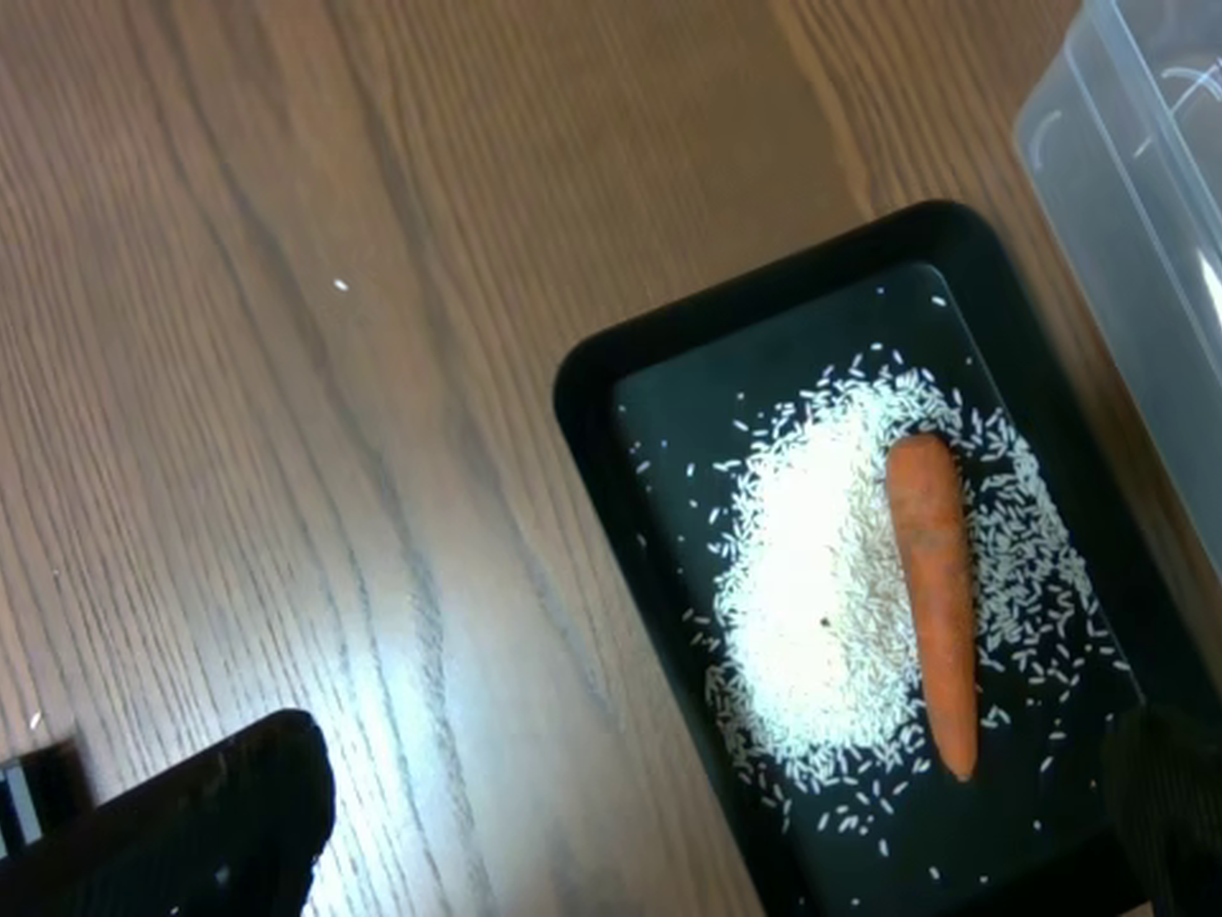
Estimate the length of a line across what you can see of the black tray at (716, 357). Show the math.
Physical span ≈ 20.0 cm
Edge pixels: (678, 699), (1124, 511)
Span in the image = sqrt((1124 - 678)^2 + (699 - 511)^2) = 484 px
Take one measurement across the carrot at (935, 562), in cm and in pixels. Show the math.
Physical span ≈ 13.9 cm
Edge pixels: (916, 435), (969, 778)
Span in the image = sqrt((969 - 916)^2 + (778 - 435)^2) = 347 px
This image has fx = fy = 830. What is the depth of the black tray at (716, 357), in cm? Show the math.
Distance from the camera = focal length * physical span / span in the image = 830 * 20.0 / 484 = 34.3 cm
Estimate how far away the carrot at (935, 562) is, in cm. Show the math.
Distance from the camera = focal length * physical span / span in the image = 830 * 13.9 / 347 = 33.2 cm
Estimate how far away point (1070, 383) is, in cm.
36.0
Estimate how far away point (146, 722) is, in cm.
32.7
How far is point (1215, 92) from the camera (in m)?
0.382
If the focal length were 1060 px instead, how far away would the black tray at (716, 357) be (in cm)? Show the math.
Distance from the camera = focal length * physical span / span in the image = 1060 * 20.0 / 484 = 43.8 cm
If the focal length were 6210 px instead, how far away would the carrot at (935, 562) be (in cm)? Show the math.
Distance from the camera = focal length * physical span / span in the image = 6210 * 13.9 / 347 = 248.8 cm
